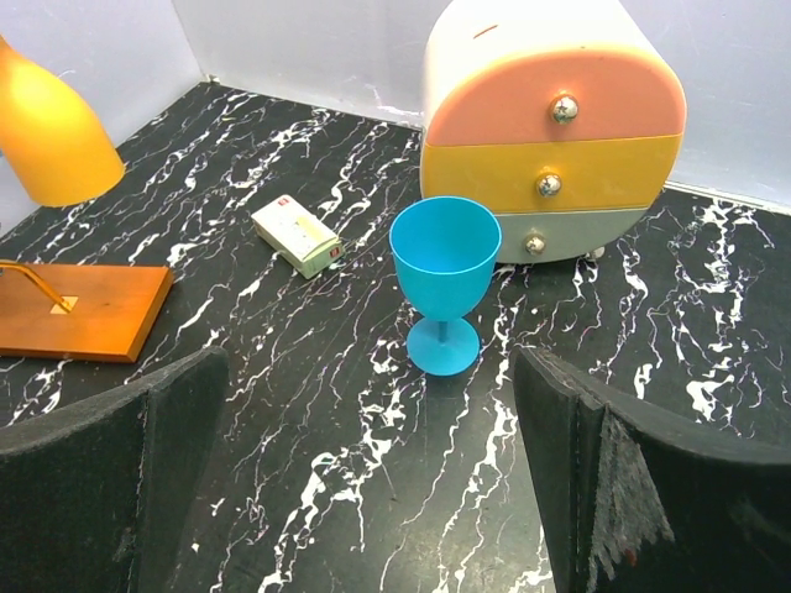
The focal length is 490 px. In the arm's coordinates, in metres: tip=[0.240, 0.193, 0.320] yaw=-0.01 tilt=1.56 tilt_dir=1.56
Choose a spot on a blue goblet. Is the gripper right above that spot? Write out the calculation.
Blue goblet: at (446, 240)
Spot straight below the gripper: (422, 560)
Error right in the picture: about 0.039 m
Error up in the picture: about 0.221 m
Picture right, in the arm's axes = (cos(yaw), sin(yaw)) = (cos(-0.01), sin(-0.01)) = (1.000, -0.010)
Picture up, in the arm's axes = (-sin(yaw), cos(yaw)) = (0.010, 1.000)
Move = error right * picture right + error up * picture up = 0.039 * (1.000, -0.010) + 0.221 * (0.010, 1.000) = (0.041, 0.221) m
Goal = tip + move = (0.240, 0.193) + (0.041, 0.221) = (0.281, 0.414) m
Distance to move = sqrt(0.041^2 + 0.221^2) = 0.225 m
Lined up (within 0.02 m)? 0.225 >= 0.02, so no
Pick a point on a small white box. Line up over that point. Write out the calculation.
Small white box: at (298, 235)
Spot straight below the gripper: (422, 560)
Error right in the picture: about -0.125 m
Error up in the picture: about 0.335 m
Picture right, in the arm's axes = (cos(yaw), sin(yaw)) = (cos(-0.01), sin(-0.01)) = (1.000, -0.010)
Picture up, in the arm's axes = (-sin(yaw), cos(yaw)) = (0.010, 1.000)
Move = error right * picture right + error up * picture up = -0.125 * (1.000, -0.010) + 0.335 * (0.010, 1.000) = (-0.122, 0.336) m
Goal = tip + move = (0.240, 0.193) + (-0.122, 0.336) = (0.118, 0.529) m
Distance to move = sqrt((-0.122)^2 + 0.336^2) = 0.357 m
Lined up before the move (within 0.02 m)? 0.357 >= 0.02, so no
